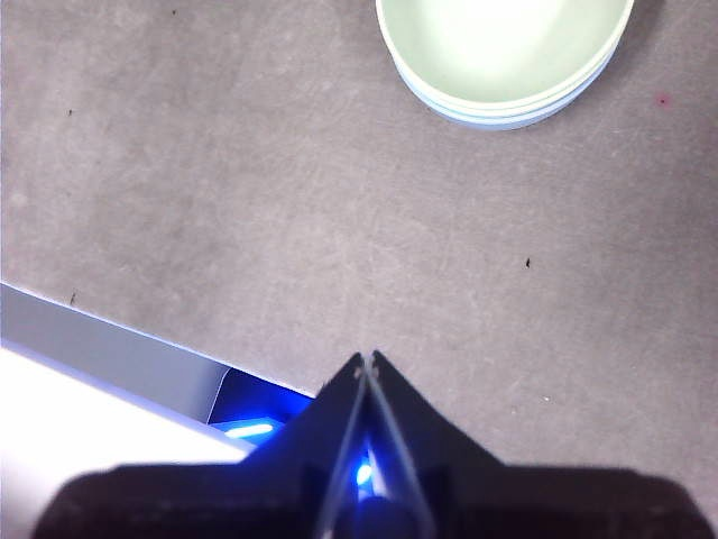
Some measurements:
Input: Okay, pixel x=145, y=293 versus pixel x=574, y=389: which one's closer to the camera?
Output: Pixel x=574, y=389.
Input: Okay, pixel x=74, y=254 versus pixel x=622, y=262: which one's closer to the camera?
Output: Pixel x=622, y=262.
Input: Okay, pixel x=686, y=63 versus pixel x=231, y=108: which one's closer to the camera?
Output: Pixel x=686, y=63.
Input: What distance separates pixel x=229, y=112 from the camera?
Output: Around 0.395m.
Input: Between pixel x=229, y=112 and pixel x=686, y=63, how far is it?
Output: Around 0.320m.
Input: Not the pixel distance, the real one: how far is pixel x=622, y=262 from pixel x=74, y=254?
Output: Around 0.406m.
